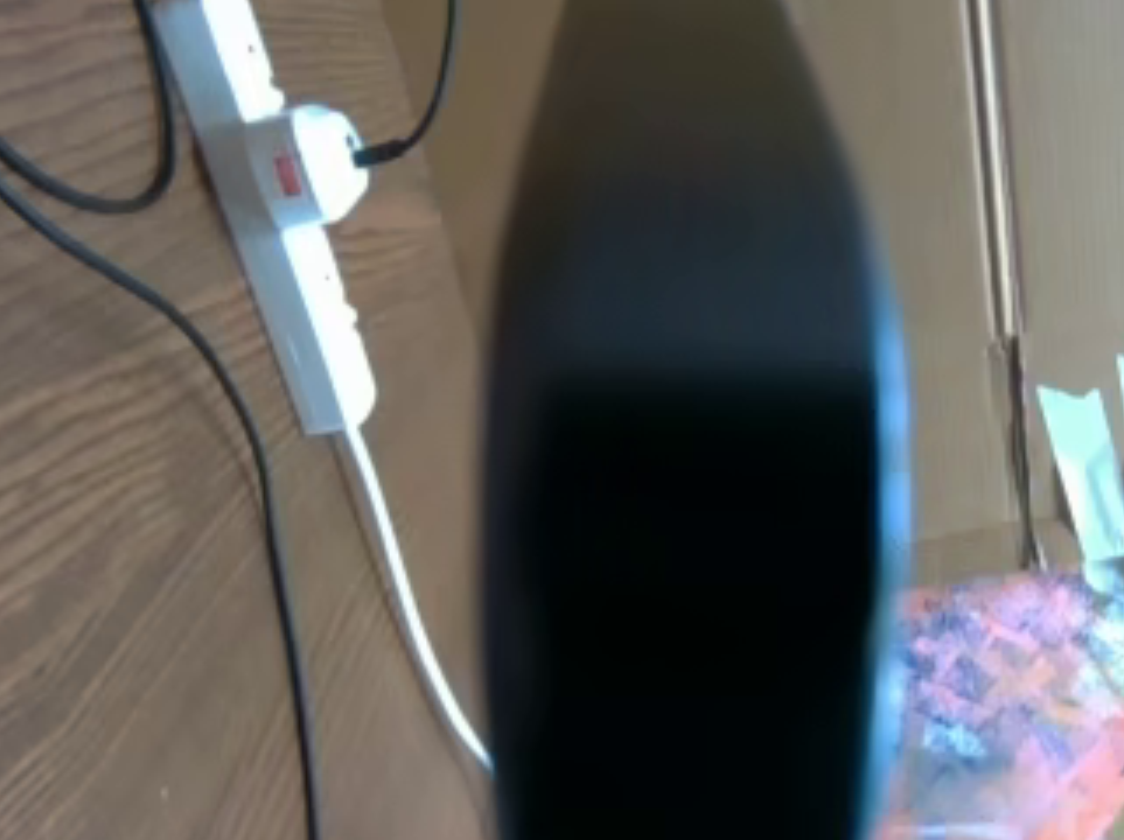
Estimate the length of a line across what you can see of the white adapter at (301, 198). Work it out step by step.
Physical span ≈ 6.5 cm
Opposite edges: (230, 224), (365, 175)
Span in pixels = √((365 - 230)² + (224 - 175)²) = 144 px
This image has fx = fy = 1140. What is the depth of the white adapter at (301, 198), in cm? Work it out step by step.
Distance = focal length × physical span / span in pixels = 1140 × 6.5 / 144 = 51.5 cm
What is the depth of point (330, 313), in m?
0.563
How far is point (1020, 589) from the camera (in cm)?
106.8
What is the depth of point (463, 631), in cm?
77.1
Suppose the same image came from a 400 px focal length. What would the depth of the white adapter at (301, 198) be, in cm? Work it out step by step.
Distance = focal length × physical span / span in pixels = 400 × 6.5 / 144 = 18.1 cm
